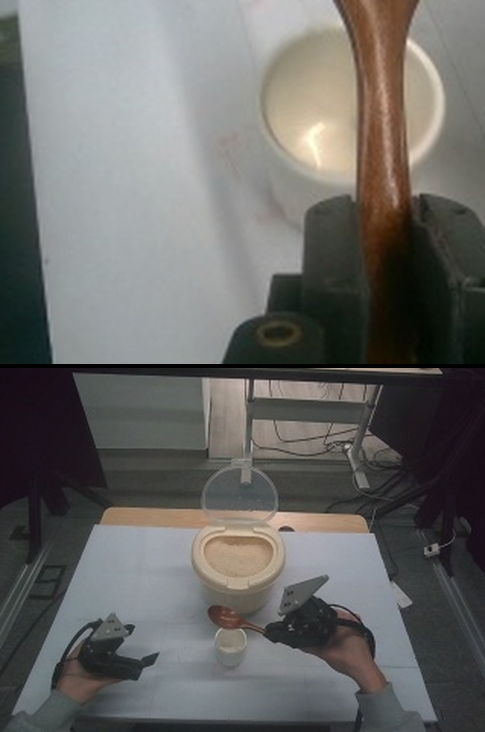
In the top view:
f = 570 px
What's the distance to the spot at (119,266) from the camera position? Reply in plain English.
Looking through the camera, the spot at (119,266) is about 247 mm away.

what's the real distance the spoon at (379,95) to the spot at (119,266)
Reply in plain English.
The distance separating the spoon at (379,95) and the spot at (119,266) is roughly 168 mm.

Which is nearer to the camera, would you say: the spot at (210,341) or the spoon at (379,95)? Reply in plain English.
Checking the spot at (210,341) against the spoon at (379,95), the one with less depth is the spoon at (379,95).

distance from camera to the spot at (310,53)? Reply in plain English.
Measured from the camera, the spot at (310,53) is 202 mm away.

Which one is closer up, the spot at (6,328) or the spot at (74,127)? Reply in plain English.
Looking at the spot at (6,328) and the spot at (74,127), what sits nearer the lens is the spot at (74,127).

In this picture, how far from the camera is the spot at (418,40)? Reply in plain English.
The depth of the spot at (418,40) is 272 mm.

